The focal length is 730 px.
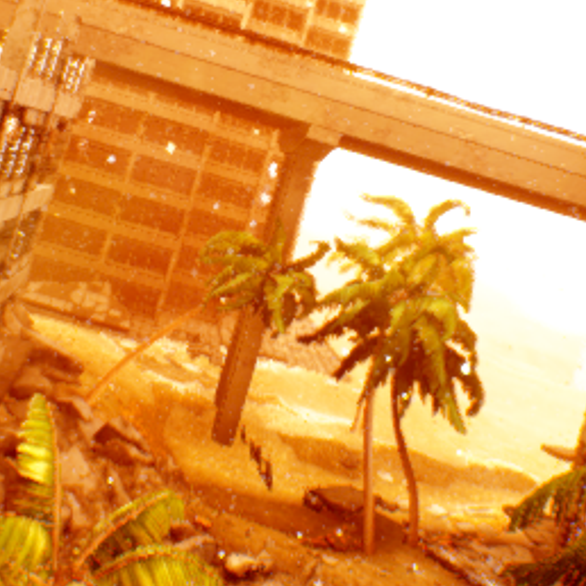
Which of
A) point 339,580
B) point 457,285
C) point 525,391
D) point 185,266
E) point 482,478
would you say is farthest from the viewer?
point 525,391

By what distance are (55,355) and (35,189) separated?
12.2 m

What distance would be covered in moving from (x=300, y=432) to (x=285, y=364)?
36.8ft

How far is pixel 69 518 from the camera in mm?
23623

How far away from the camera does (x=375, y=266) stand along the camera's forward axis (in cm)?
3357

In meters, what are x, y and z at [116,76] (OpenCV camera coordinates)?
(-10.35, -12.65, 40.21)

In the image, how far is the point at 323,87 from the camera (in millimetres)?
35007

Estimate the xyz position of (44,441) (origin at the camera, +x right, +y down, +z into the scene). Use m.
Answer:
(-3.61, 2.03, 10.90)

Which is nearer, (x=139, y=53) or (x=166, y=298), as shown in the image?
(x=139, y=53)

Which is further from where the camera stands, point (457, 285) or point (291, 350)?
point (291, 350)

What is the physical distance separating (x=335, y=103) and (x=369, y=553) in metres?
19.5

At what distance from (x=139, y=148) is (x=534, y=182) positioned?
27294 mm

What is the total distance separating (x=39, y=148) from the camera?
20617mm

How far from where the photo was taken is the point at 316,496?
36.8m

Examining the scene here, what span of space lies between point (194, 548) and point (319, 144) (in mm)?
19890

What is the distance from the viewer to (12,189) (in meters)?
19.4

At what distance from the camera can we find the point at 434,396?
34.4m

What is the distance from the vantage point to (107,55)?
3339cm

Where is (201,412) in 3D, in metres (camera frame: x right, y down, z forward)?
(-5.37, 6.29, 43.22)

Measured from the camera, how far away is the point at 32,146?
66.9 ft

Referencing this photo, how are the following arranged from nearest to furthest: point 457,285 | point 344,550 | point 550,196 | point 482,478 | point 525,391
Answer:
point 344,550 → point 550,196 → point 457,285 → point 482,478 → point 525,391

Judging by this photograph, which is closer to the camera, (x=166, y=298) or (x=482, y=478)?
(x=482, y=478)

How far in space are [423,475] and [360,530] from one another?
1177cm
